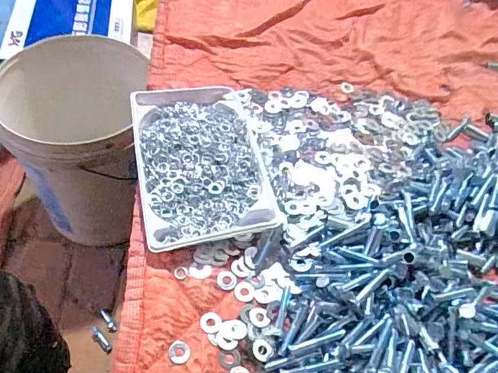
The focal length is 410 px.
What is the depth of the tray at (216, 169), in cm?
52.5
